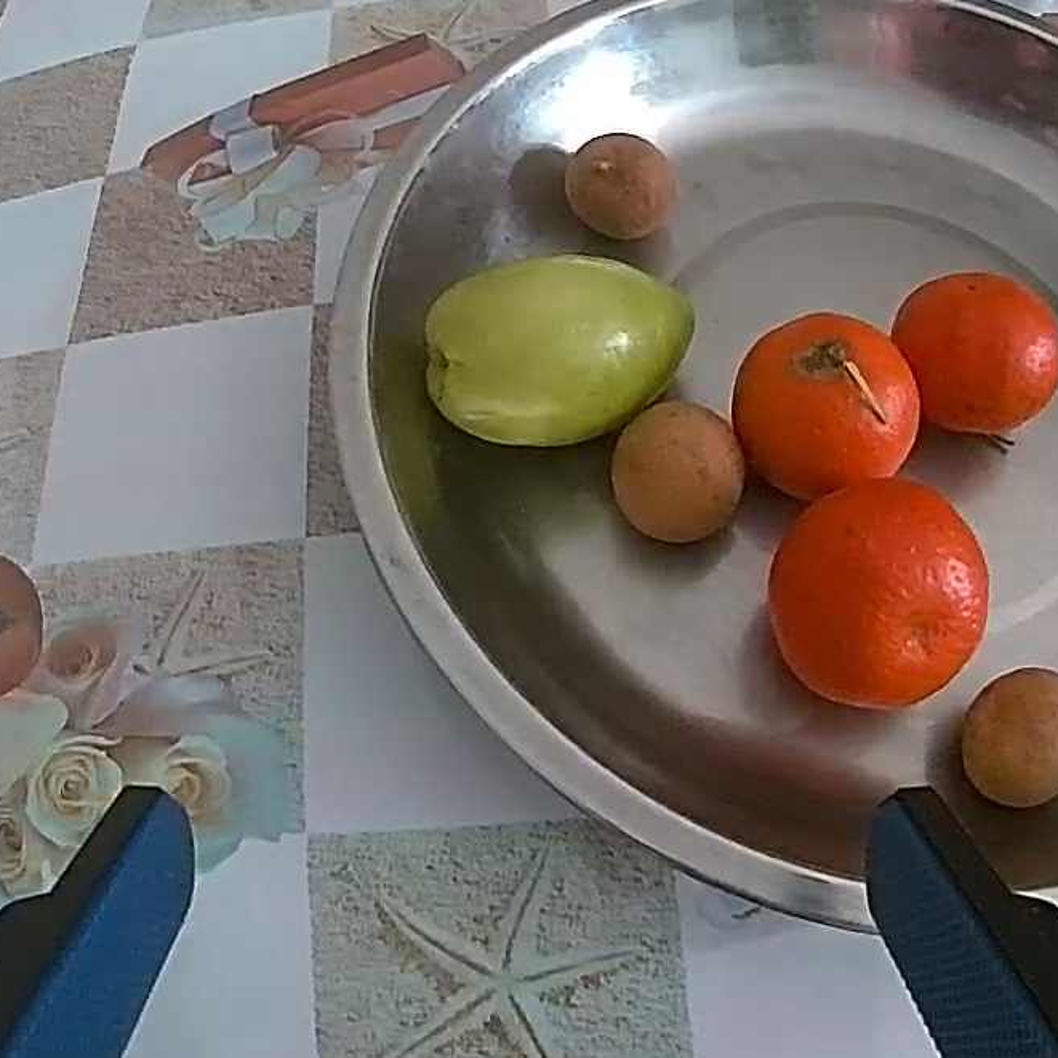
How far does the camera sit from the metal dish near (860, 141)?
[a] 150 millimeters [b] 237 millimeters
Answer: [b] 237 millimeters
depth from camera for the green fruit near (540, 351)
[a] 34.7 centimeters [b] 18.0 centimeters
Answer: [b] 18.0 centimeters
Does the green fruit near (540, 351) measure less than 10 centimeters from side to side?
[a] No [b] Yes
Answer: [b] Yes
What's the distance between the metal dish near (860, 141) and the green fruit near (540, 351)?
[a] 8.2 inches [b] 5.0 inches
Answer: [b] 5.0 inches
